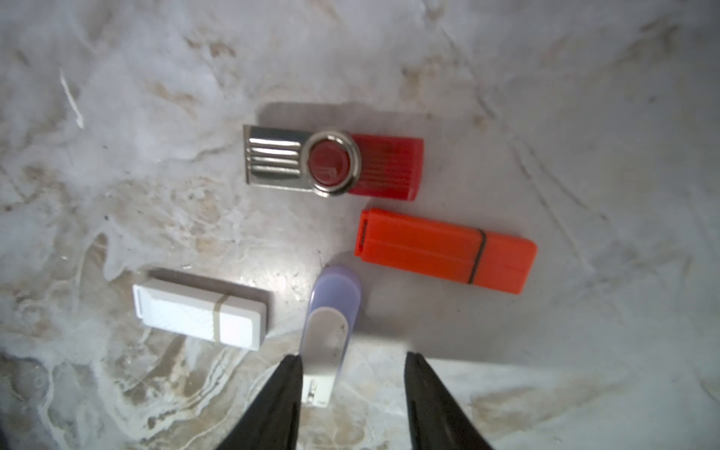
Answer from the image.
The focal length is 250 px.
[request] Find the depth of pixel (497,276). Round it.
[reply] About 8 centimeters.
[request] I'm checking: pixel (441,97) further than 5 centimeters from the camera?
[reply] yes
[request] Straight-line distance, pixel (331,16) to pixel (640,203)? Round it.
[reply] Roughly 11 centimeters.
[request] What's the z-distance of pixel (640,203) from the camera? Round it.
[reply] 8 centimeters, roughly.
